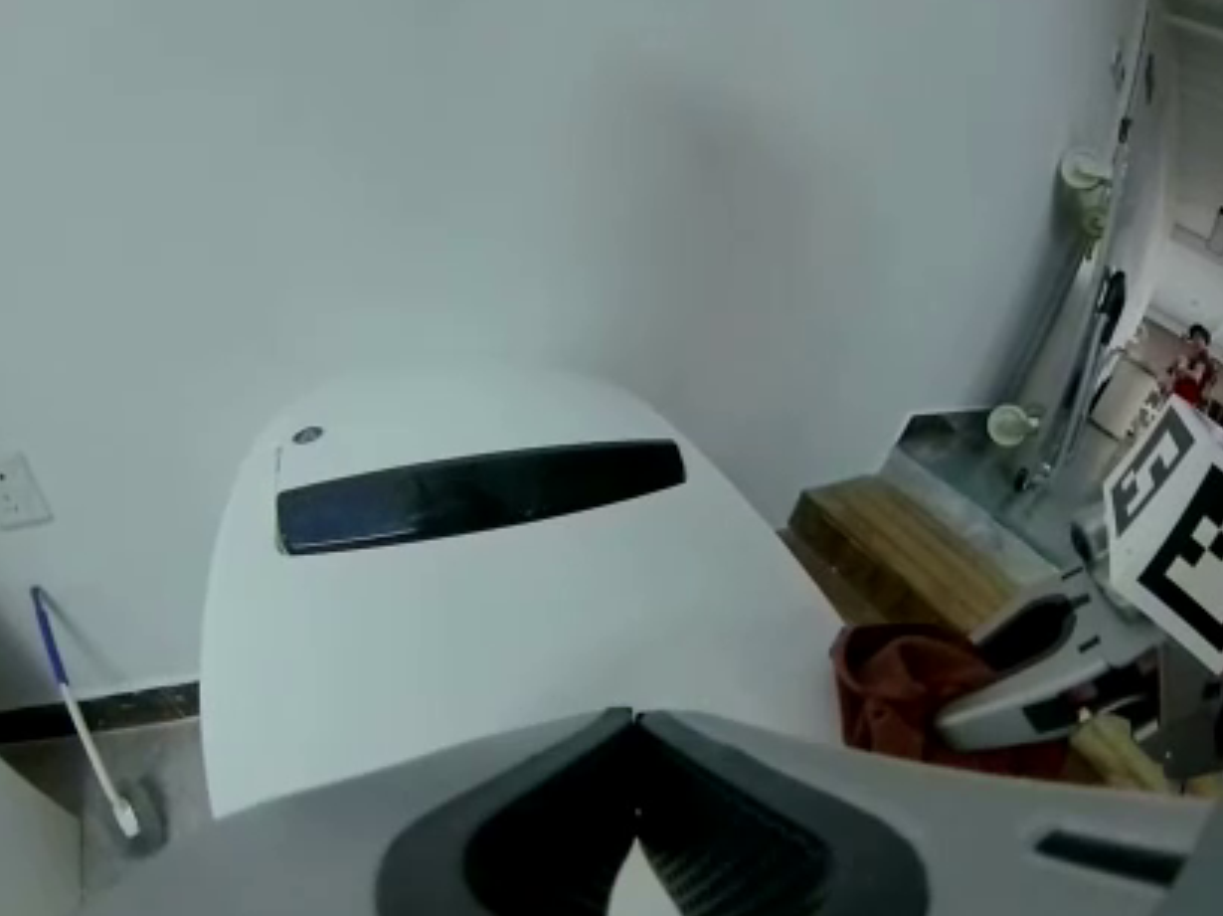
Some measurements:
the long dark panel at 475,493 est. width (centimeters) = 5
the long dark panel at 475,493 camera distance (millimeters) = 279
